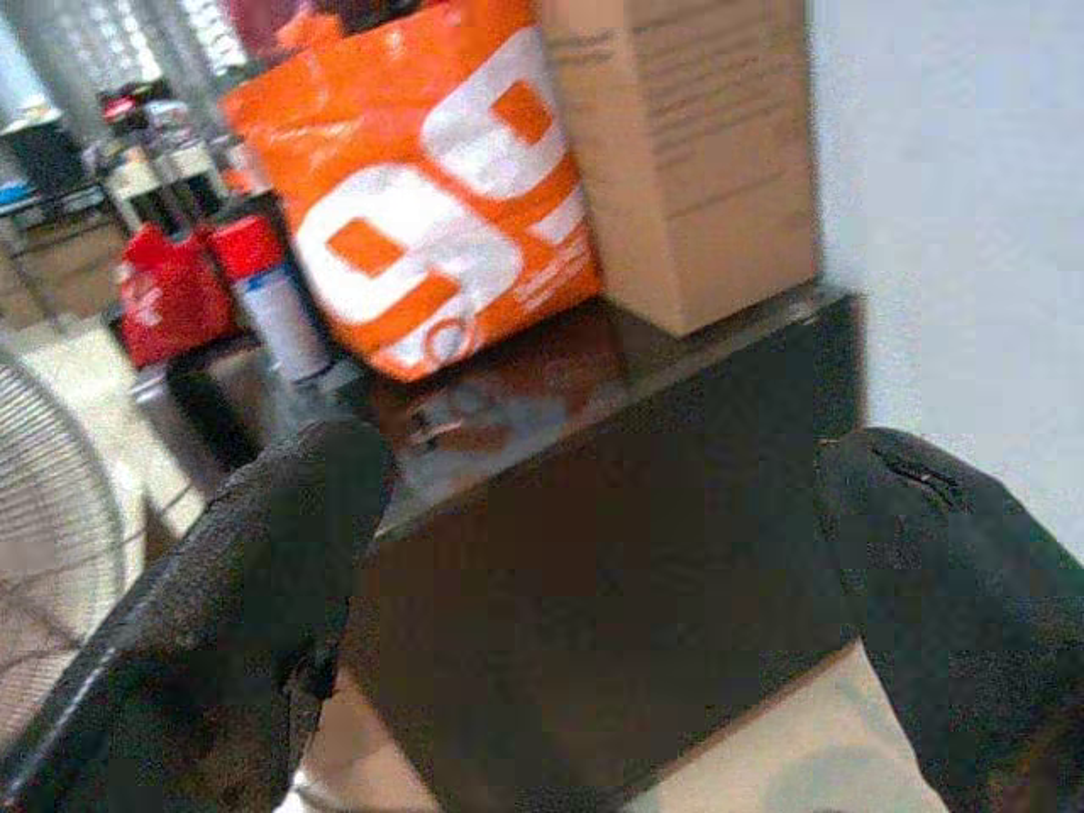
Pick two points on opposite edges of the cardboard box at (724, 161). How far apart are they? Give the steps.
Actual size ≈ 20.9 cm
Opposite edges: (582, 169), (808, 157)
Apparent size = √((808 - 582)² + (169 - 157)²) = 226 px
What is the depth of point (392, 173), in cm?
62.3
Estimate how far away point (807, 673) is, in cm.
89.5
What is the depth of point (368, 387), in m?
0.740
